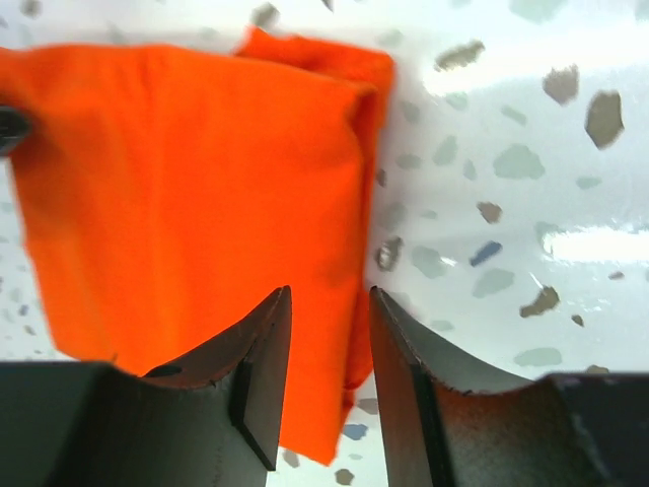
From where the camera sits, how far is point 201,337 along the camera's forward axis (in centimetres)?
20.9

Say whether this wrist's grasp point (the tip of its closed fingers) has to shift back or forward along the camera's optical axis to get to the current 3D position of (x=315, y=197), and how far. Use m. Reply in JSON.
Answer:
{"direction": "forward", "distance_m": 0.019}

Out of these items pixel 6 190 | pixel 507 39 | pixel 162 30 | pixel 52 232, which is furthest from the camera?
pixel 6 190

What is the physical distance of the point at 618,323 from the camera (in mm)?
173

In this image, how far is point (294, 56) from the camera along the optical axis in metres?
0.176

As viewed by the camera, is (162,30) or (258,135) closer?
(258,135)

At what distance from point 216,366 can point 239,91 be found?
0.395 ft

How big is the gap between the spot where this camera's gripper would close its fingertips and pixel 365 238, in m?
0.058

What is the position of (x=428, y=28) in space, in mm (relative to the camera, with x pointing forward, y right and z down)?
(163, 40, -91)

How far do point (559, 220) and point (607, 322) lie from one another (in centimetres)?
5.1

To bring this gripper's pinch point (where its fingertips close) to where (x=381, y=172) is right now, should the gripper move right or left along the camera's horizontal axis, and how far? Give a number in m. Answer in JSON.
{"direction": "right", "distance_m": 0.025}

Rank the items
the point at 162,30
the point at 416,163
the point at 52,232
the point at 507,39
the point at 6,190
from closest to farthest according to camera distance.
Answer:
the point at 507,39 < the point at 416,163 < the point at 162,30 < the point at 52,232 < the point at 6,190

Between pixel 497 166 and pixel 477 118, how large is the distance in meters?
0.022

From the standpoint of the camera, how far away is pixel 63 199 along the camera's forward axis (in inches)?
8.88

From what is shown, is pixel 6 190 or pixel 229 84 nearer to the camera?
pixel 229 84

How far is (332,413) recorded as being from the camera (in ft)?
0.663

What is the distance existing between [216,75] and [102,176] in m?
0.092

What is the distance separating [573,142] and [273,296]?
13.2 cm

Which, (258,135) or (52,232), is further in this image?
(52,232)

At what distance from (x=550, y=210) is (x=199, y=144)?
0.507 feet

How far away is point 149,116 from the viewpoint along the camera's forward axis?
183 mm

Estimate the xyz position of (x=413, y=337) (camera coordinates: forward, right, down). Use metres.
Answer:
(0.095, 0.019, 0.021)

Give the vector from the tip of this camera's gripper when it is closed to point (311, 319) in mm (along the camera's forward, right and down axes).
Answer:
(41, -9, 15)

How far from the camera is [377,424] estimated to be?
24.0cm

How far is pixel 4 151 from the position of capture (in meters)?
0.187

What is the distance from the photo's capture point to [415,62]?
0.169m

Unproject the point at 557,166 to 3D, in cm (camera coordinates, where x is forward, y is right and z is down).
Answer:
(16.3, 9.2, -3.4)
